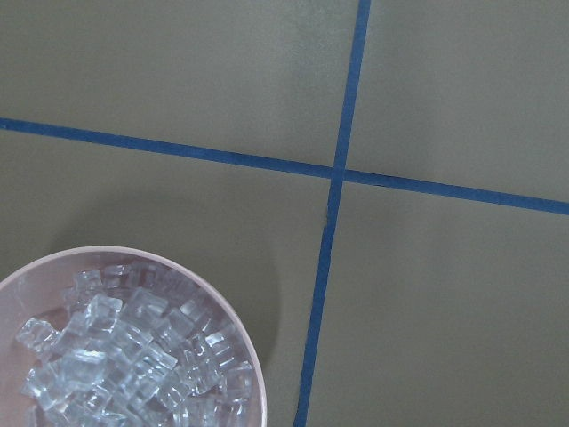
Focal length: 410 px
Prompt: Depth to the ice at (133, 356), please.
Response: It's roughly 287mm from the lens.

Prompt: Judge whether the spot at pixel (225, 139) lies more than 200mm away from the camera.
Response: yep

Prompt: i need the depth for the spot at pixel (398, 152)
Response: Depth: 345mm.

Prompt: Give the 3D distance separating the spot at pixel (85, 61) and the ice at (133, 356).
Response: 249mm

Prompt: So how far is the spot at pixel (398, 152) from the spot at pixel (225, 139)?
Response: Somewhere around 147mm.

Prompt: From where this photo was taken, how far away is the spot at pixel (277, 363)?
Response: Somewhere near 341mm.

